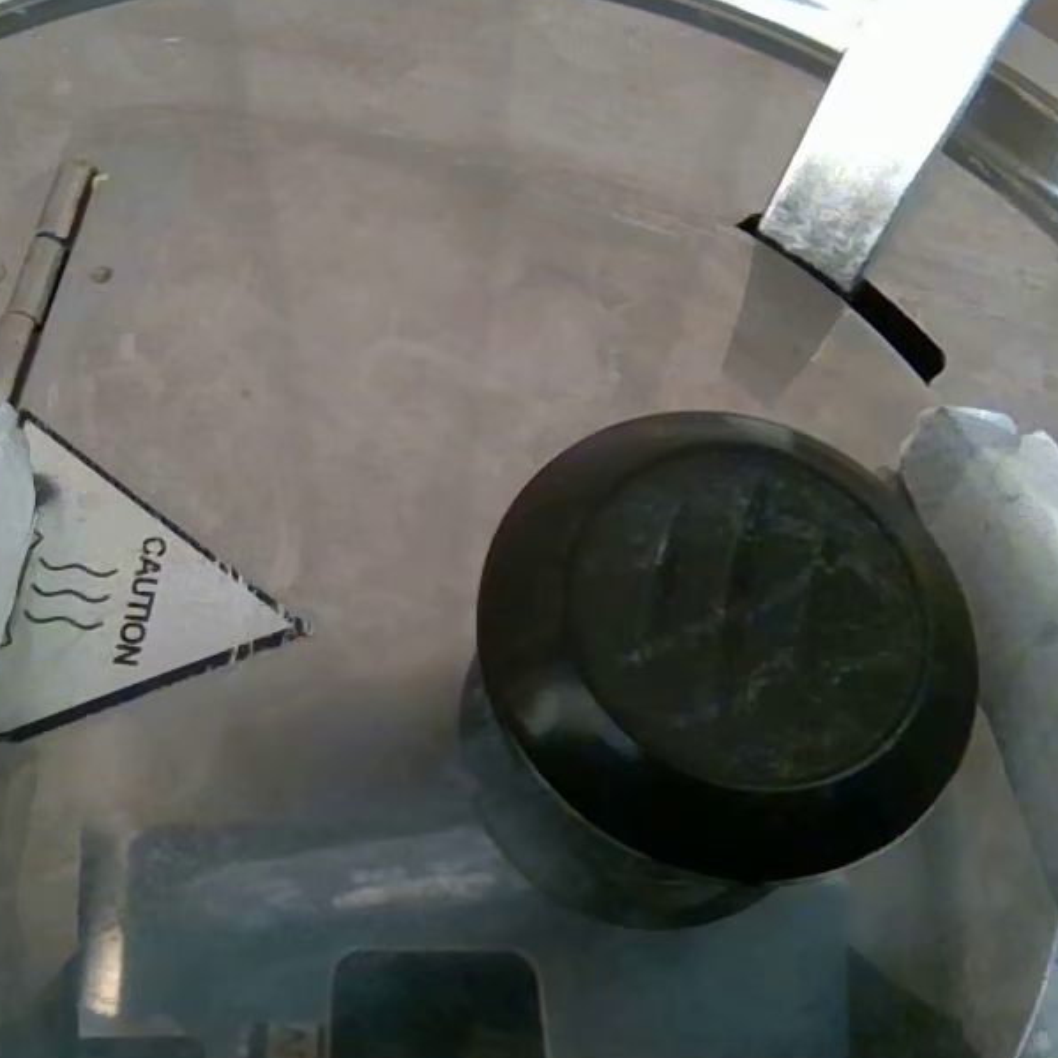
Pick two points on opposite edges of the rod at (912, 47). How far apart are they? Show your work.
Actual size ≈ 1.5 cm
Edges: (862, 18), (977, 84)
Size in pixels = √((977 - 862)² + (84 - 18)²) = 133 px
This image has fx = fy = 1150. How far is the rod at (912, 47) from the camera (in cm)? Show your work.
Distance from the camera = focal length × actual size / size in pixels = 1150 × 1.5 / 133 = 13.0 cm
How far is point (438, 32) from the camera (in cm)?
16.7
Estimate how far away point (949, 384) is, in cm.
14.3
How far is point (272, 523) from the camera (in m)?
0.133
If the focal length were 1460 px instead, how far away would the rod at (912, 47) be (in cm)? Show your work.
Distance from the camera = focal length × actual size / size in pixels = 1460 × 1.5 / 133 = 16.5 cm
